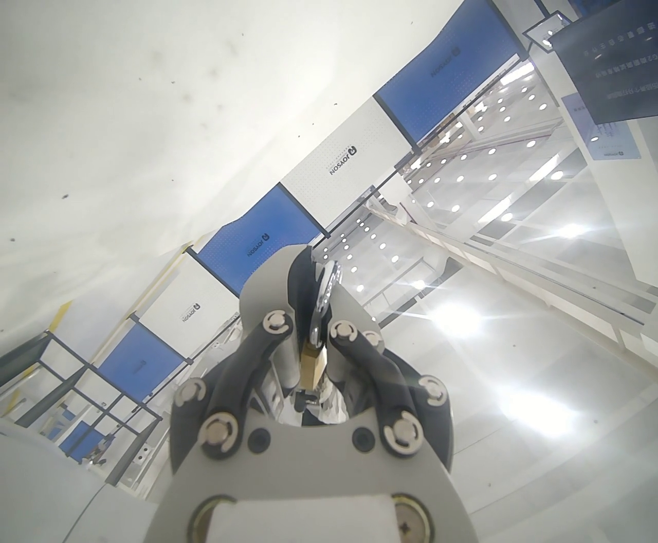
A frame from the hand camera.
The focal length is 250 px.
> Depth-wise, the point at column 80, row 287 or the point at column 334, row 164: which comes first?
point at column 80, row 287
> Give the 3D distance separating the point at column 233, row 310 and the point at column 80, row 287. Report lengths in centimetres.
376
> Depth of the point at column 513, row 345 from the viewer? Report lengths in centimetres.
481
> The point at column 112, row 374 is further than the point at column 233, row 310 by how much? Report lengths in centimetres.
68
